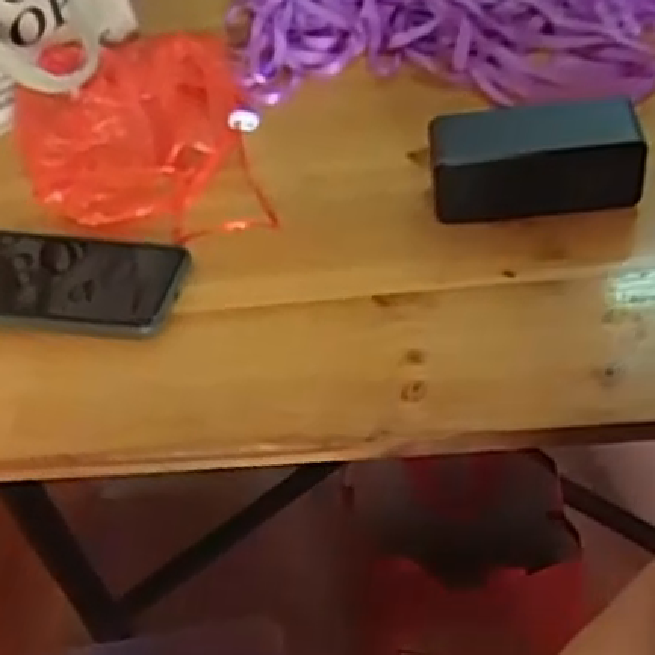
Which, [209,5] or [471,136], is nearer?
[471,136]

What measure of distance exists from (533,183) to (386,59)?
20.8 centimetres

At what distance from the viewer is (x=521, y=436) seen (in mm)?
538

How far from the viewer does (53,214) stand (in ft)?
2.24

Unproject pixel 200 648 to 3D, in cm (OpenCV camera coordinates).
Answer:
(-14.3, 36.1, 114.4)

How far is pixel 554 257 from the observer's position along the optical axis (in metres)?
0.61

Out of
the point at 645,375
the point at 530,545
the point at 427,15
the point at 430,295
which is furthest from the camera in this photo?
the point at 530,545

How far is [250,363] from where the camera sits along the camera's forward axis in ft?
1.92

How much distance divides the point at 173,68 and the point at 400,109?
175mm

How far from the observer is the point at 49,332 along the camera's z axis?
0.62 m

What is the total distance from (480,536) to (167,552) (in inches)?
13.37

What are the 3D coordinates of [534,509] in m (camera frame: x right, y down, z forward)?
(0.213, 0.187, 1.028)

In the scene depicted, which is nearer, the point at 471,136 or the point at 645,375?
the point at 645,375

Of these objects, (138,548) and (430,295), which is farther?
(138,548)

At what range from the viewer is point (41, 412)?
0.58 metres

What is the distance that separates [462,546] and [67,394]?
624 mm

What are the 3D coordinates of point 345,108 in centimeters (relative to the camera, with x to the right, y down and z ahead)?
(1.4, -16.6, 74.8)

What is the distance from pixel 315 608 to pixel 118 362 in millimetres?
601

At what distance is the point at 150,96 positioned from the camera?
2.491 ft

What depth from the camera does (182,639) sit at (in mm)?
1137

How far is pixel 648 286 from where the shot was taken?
0.58 m

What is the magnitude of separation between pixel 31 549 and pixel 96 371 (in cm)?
51.0

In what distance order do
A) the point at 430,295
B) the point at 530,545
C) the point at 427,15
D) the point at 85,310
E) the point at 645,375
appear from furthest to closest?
the point at 530,545 → the point at 85,310 → the point at 427,15 → the point at 430,295 → the point at 645,375
